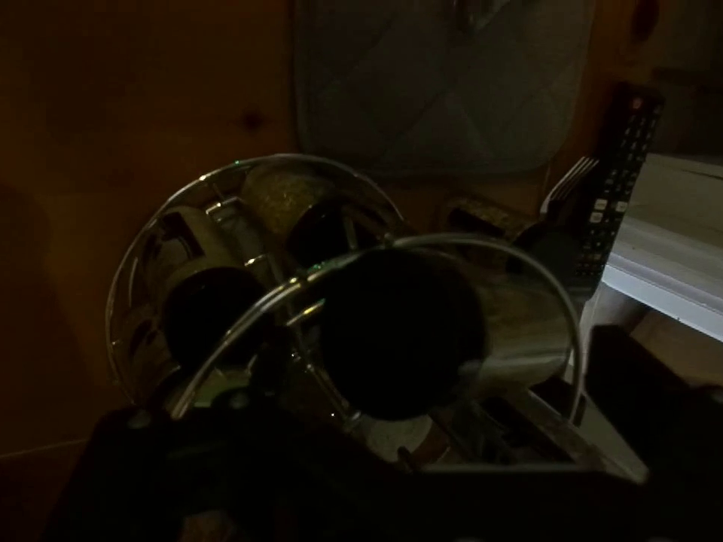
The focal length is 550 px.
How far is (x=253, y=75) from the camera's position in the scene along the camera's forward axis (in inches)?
11.48

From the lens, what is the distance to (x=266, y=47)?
289mm

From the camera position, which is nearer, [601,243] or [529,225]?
[529,225]

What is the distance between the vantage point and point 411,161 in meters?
0.350

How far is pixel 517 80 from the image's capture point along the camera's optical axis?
0.361 m

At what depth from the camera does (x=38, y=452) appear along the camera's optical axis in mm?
316

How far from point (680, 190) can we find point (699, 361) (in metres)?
0.573

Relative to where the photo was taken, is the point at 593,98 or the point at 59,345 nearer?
the point at 59,345

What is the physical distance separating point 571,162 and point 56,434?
1.290 feet

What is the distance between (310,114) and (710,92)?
74.05 inches

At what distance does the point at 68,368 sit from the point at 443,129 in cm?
26.5

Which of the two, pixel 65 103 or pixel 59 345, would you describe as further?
pixel 59 345

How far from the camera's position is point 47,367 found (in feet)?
0.985

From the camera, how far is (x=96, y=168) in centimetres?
27.4

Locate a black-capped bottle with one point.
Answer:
(523, 324)

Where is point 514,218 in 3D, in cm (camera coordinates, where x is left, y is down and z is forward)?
(-9.2, -3.2, 33.8)

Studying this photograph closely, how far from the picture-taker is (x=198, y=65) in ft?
0.910

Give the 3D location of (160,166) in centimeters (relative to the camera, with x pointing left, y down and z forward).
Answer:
(10.6, -5.5, 28.7)

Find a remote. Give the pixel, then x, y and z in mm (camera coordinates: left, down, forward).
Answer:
(625,165), at (-195, -78, 417)
